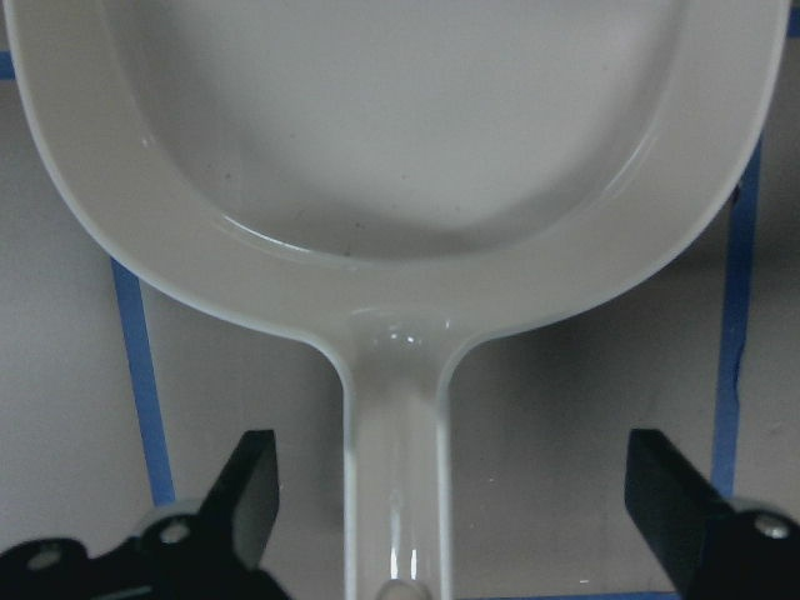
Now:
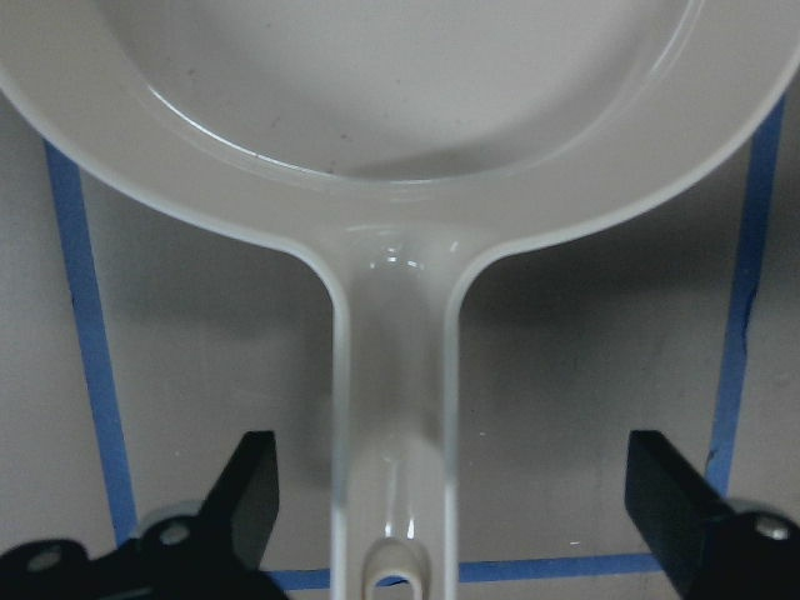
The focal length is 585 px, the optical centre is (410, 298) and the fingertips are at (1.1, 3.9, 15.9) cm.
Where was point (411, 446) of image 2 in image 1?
[412, 497]
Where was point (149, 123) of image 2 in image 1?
[192, 221]
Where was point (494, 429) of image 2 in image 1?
[502, 475]
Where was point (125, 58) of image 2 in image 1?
[173, 167]
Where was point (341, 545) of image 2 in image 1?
[353, 587]
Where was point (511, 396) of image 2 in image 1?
[517, 445]
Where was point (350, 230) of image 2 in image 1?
[357, 312]
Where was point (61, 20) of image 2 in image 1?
[120, 141]
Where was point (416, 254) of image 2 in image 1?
[415, 331]
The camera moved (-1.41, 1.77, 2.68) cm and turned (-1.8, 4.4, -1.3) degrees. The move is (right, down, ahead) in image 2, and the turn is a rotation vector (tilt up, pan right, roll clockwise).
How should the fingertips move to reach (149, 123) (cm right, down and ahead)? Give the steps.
Same point in image 1: (192, 221)
Lens distortion: small
Corrected for the turn = (192, 221) rotated by (1.8, -4.4, 1.3) degrees = (140, 194)
Disparity in y = 194 - 123 = 71 px
Pixels from centre = 194 - 298 = -104 px
Depth = (focal length * move down - pixels from centre * move ahead) / disparity = (585 * 1.77 - (-104) * 2.68) / 71 = (1035.45 - (-278.72)) / 71 = 1314.17 / 71 = 18.5 cm
Right of the camera = (x - centre x) * depth / focal length = (149 - 410) * 18.5 / 585 = -8.3 cm
Down from the camera = (y - centre y) * depth / focal length = (123 - 298) * 18.5 / 585 = -5.5 cm
From the fingertips = (right, down, depth) - fingertips = (-8.3, -5.5, 18.5) - (1.1, 3.9, 15.9) = (-9.4, -9.4, 2.6) cm
Between the fingers? no
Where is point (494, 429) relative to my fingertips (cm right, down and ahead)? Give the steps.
Same point in image 1: (502, 475)
Lens distortion: small
Corrected for the turn = (502, 475) rotated by (1.8, -4.4, 1.3) degrees = (452, 455)
Disparity in x = 452 - 494 = -42 px
Pixels from centre = 452 - 410 = 42 px
Depth = (focal length * move right - pixels from centre * move ahead) / disparity = (585 * (-1.41) - 42 * 2.68) / (-42) = (-824.85 - 112.56) / (-42) = -937.41 / (-42) = 22.3 cm
Right of the camera = (x - centre x) * depth / focal length = (494 - 410) * 22.3 / 585 = 3.2 cm
Down from the camera = (y - centre y) * depth / focal length = (429 - 298) * 22.3 / 585 = 5.0 cm
From the fingertips = (right, down, depth) - fingertips = (3.2, 5.0, 22.3) - (1.1, 3.9, 15.9) = (2.1, 1.1, 6.4) cm
Between the fingers? no
